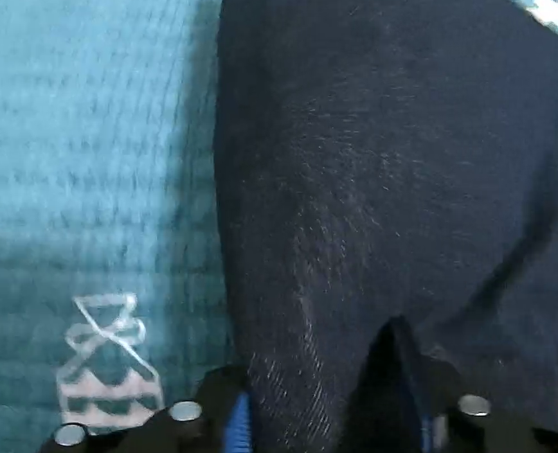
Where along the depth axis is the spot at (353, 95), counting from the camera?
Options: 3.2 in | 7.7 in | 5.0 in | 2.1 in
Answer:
5.0 in
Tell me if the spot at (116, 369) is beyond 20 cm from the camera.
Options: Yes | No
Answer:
No
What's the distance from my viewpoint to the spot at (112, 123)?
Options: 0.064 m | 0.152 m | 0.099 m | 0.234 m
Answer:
0.152 m
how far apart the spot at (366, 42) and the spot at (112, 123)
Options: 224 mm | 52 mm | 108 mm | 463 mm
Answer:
108 mm
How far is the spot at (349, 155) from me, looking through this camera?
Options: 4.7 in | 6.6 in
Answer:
4.7 in
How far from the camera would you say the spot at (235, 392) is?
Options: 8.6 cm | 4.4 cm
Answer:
8.6 cm
